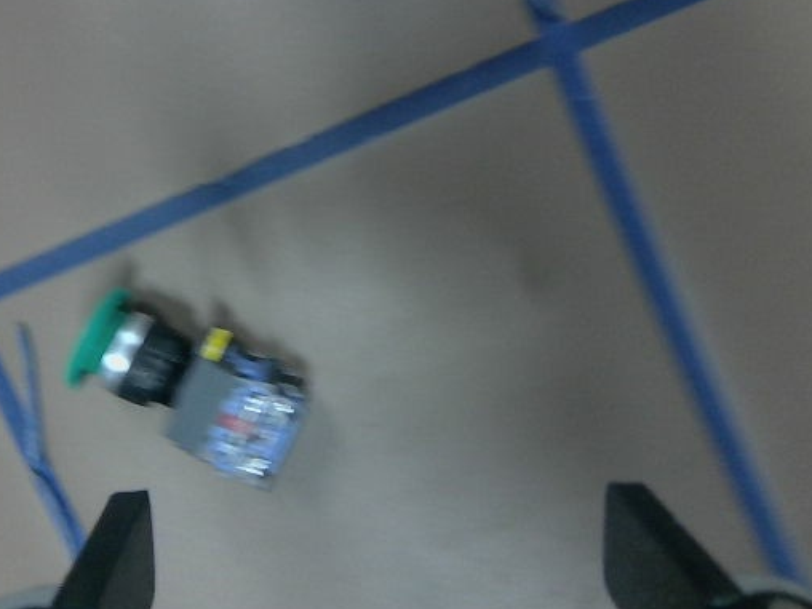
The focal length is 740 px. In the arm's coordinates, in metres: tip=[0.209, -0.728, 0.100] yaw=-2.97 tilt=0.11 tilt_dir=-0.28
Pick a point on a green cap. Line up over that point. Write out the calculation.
Green cap: pixel (109, 315)
Where the gripper would land: (381, 377)
Error right in the picture ~ -0.089 m
Error up in the picture ~ 0.028 m
Picture right, in the arm's axes = (cos(yaw), sin(yaw)) = (cos(-2.97), sin(-2.97)) = (-0.985, -0.171)
Picture up, in the arm's axes = (-sin(yaw), cos(yaw)) = (0.171, -0.985)
Move = error right * picture right + error up * picture up = -0.089 * (-0.985, -0.171) + 0.028 * (0.171, -0.985) = (0.092, -0.012) m
Target = tip + move = (0.209, -0.728) + (0.092, -0.012) = (0.301, -0.740) m
Distance to move = sqrt(0.092**2 + (-0.012)**2) = 0.093 m
Already lined up (within 0.02 m)? 0.093 >= 0.02, so no
